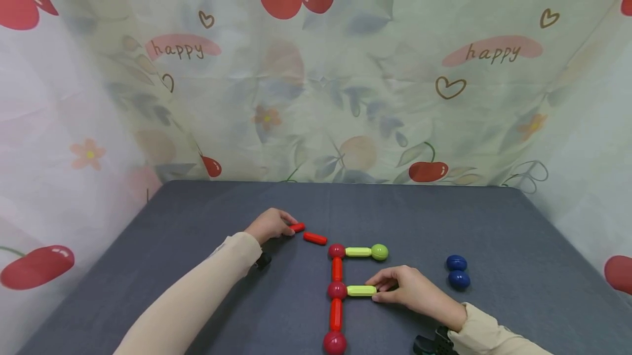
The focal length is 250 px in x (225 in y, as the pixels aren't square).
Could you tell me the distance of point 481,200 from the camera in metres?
0.649

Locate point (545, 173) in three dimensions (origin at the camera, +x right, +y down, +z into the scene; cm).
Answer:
(61.1, -1.1, 65.1)

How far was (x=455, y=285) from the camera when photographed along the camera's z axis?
1.469 feet

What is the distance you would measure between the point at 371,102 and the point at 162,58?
1.507 feet

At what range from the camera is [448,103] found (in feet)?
1.722

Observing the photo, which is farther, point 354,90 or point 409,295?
point 354,90

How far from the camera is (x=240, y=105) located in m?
0.578

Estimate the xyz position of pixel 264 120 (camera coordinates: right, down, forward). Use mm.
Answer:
(-125, -157, 611)

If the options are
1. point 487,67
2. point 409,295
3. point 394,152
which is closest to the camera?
point 409,295

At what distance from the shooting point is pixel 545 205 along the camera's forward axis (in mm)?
647

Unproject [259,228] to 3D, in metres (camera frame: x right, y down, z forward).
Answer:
(-0.100, 0.101, 0.439)

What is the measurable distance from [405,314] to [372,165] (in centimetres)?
39.0

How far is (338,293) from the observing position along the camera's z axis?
0.429 metres

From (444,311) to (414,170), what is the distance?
0.406m

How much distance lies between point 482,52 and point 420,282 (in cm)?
46.0

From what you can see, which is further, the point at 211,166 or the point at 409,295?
the point at 211,166

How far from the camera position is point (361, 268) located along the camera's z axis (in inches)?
19.20

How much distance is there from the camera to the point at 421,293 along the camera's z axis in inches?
14.39

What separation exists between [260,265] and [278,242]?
0.089 m

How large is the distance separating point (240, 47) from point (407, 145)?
17.67 inches

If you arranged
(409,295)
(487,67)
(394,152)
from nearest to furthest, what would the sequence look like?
(409,295) < (487,67) < (394,152)

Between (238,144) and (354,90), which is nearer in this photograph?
(354,90)

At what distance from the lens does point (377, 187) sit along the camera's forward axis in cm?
69.4
